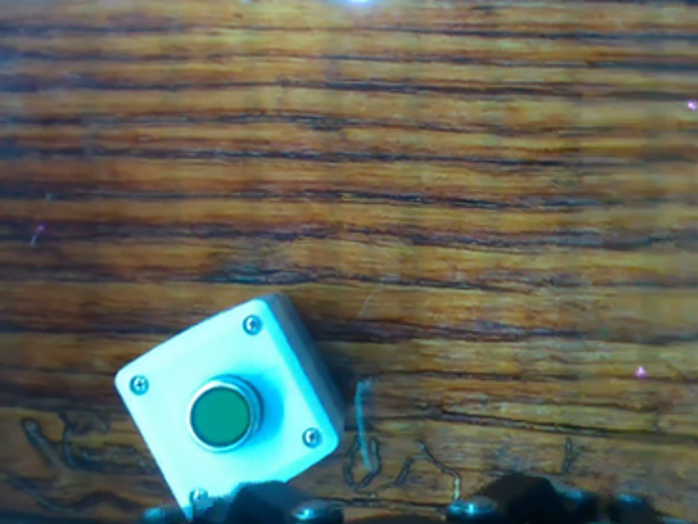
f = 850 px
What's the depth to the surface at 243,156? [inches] Around 16.7 inches.
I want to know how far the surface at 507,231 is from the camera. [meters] Around 0.416 meters.
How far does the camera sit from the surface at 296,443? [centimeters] Around 35.3 centimeters.
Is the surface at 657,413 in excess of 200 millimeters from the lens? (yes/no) Yes.
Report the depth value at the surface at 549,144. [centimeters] Around 41.4 centimeters.
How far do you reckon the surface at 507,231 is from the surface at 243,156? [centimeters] Around 13.6 centimeters.
